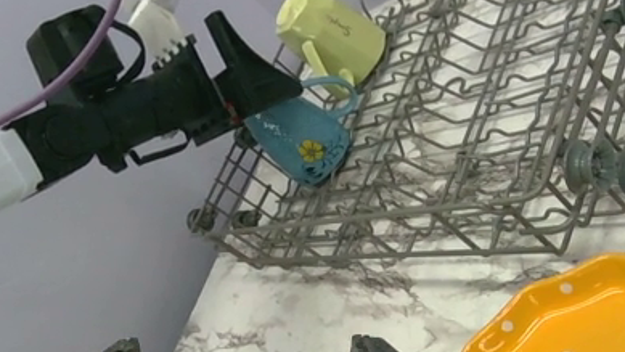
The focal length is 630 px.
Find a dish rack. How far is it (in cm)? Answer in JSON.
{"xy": [498, 130], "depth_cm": 52.8}
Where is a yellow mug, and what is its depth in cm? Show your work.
Location: (320, 28)
Endpoints: (283, 7), (374, 67)
Span in pixels = sqrt((374 - 283)^2 + (67 - 7)^2) = 109 px
True span ≈ 12.6 cm
Depth = focal length * true span / span in pixels = 630 * 12.6 / 109 = 72.8 cm
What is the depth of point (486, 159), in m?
0.529
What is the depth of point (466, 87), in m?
0.608
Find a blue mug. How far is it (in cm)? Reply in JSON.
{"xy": [302, 135], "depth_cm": 67.7}
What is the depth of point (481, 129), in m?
0.553
